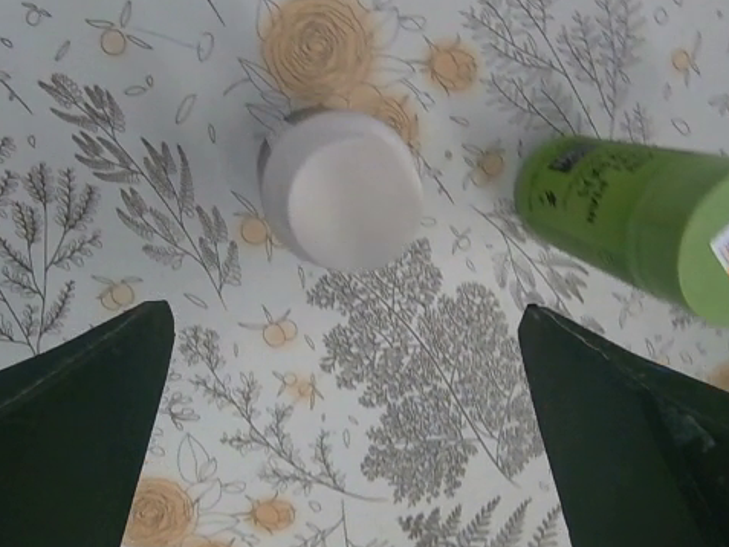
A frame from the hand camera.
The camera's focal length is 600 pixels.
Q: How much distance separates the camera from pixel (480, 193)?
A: 10.3 in
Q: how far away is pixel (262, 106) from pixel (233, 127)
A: 0.6 in
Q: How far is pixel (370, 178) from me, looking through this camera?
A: 6.4 in
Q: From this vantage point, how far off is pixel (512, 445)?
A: 12.0 in
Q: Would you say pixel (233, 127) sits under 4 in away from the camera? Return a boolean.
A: false
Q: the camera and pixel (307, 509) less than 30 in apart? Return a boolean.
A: true
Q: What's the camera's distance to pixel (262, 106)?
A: 9.2 in
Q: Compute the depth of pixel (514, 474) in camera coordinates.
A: 12.2 in
